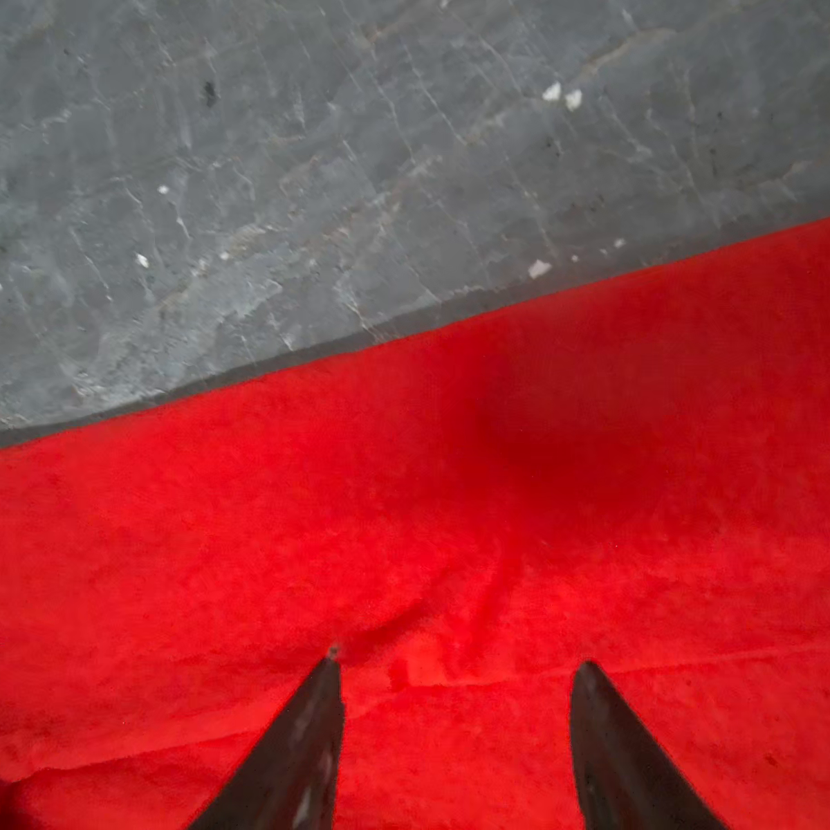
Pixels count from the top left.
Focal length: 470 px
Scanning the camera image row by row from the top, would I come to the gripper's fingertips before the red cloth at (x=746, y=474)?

no

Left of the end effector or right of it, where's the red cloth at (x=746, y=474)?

right

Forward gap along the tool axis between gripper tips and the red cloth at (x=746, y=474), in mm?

54

